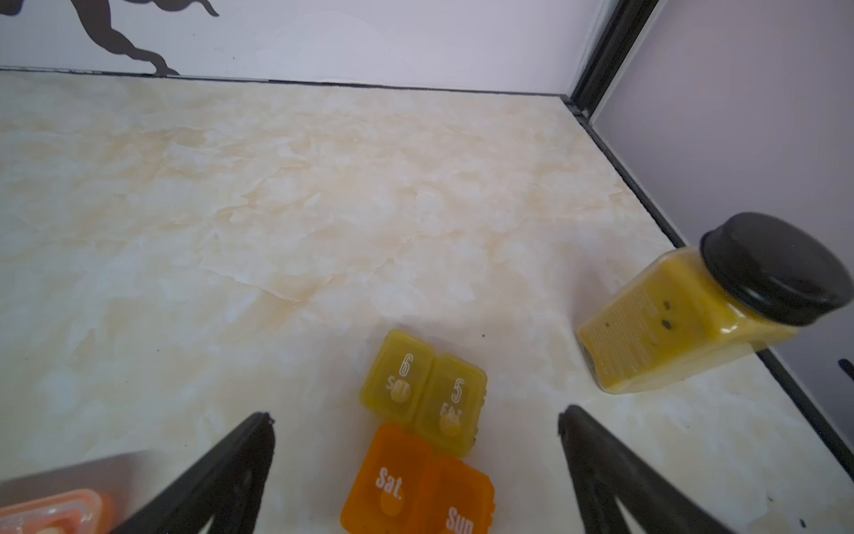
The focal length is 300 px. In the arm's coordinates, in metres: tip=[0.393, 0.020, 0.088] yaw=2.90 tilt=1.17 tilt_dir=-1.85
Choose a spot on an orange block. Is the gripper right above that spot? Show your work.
Orange block: at (416, 490)
Going straight down, the gripper lands at: (408, 464)
Error right in the image ≈ 0.004 m
Error up in the image ≈ -0.009 m
Image right, in the arm's axes = (cos(yaw), sin(yaw)) = (cos(2.90), sin(2.90)) = (-0.971, 0.239)
Image up, in the arm's axes = (-sin(yaw), cos(yaw)) = (-0.239, -0.971)
Move = error right · image right + error up · image up = 0.004 · (-0.971, 0.239) + (-0.009) · (-0.239, -0.971) = (-0.002, 0.010) m
New position = tip + move = (0.393, 0.020) + (-0.002, 0.010) = (0.391, 0.030) m
Length of the move = √((-0.002)² + 0.010²) = 0.010 m
Lined up (within 0.02 m)? 0.010 < 0.02, so yes
